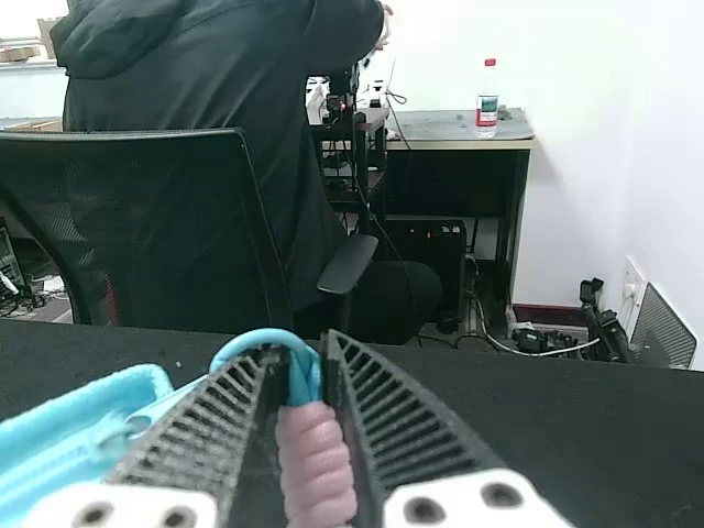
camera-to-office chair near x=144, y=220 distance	68.3 cm
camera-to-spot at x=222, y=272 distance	72.4 cm
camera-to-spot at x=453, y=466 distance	8.8 cm
